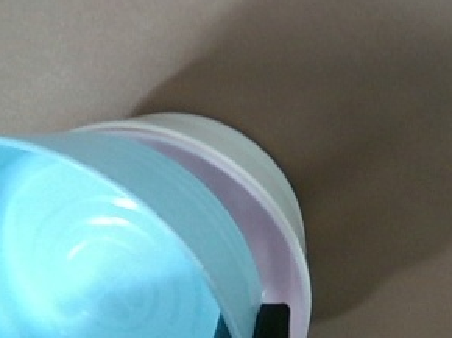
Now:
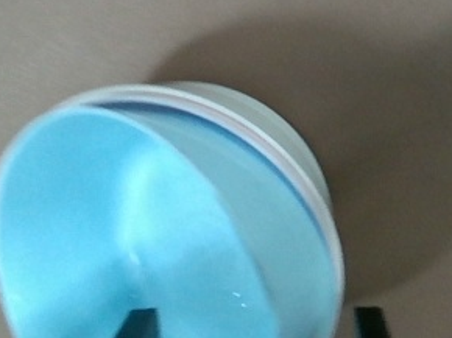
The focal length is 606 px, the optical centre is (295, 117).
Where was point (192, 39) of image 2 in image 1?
[176, 72]
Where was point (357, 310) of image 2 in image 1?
on the gripper
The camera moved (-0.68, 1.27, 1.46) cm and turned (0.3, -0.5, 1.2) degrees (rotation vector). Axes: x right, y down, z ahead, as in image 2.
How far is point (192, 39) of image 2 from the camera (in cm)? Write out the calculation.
In image 1: (176, 72)
Lens distortion: small
Corrected for the turn = (176, 72) rotated by (-0.3, 0.5, -1.2) degrees = (181, 78)
Disparity in y = 78 − 39 = 39 px
Pixels from centre = 78 − 117 = -39 px
Depth = (focal length × move down − pixels from centre × move ahead) ÷ disparity = (606 × 1.27 − (-39) × 1.46) ÷ 39 = (769.62 − (-56.94)) ÷ 39 = 826.56 ÷ 39 = 21.2 cm
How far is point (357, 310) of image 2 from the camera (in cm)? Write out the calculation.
In image 1: it moves with the camera, so can't triangulate
Estimated depth ≈ 15.5 cm
